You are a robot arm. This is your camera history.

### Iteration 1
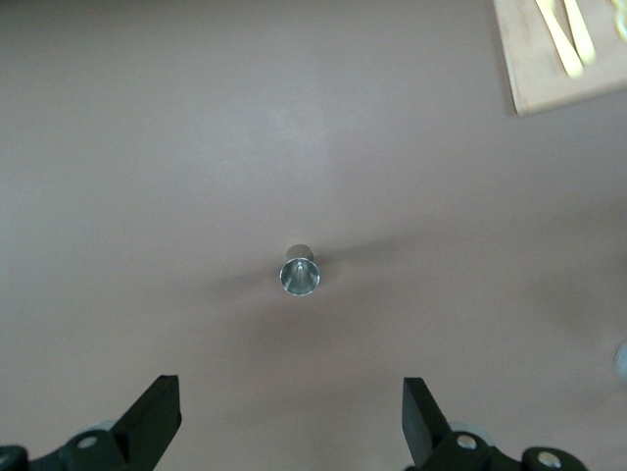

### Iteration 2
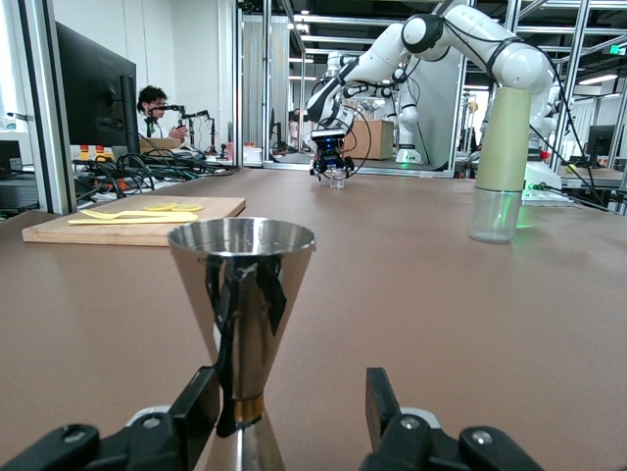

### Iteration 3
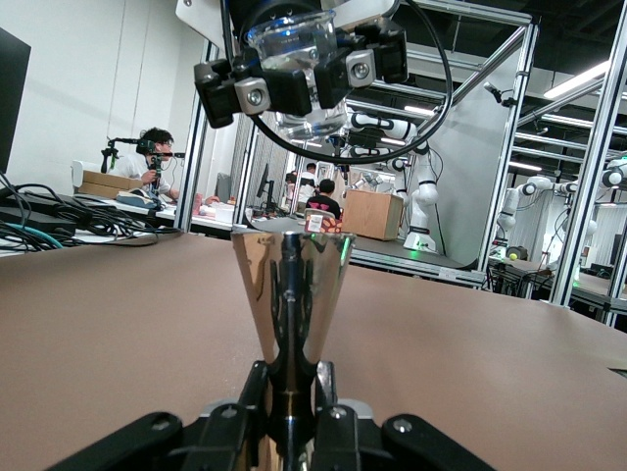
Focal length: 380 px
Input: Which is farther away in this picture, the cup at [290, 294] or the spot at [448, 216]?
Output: The spot at [448, 216].
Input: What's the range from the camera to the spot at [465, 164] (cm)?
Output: 228.2 centimetres.
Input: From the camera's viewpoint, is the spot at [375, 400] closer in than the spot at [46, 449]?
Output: No.
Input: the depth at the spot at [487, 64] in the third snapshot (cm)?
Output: 210.7 centimetres.
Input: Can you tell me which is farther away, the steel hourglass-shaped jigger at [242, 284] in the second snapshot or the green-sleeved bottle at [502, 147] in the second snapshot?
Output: The green-sleeved bottle.
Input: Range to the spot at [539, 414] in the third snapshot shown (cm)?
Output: 37.3 centimetres.
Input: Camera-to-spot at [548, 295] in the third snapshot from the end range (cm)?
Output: 60.8 centimetres.
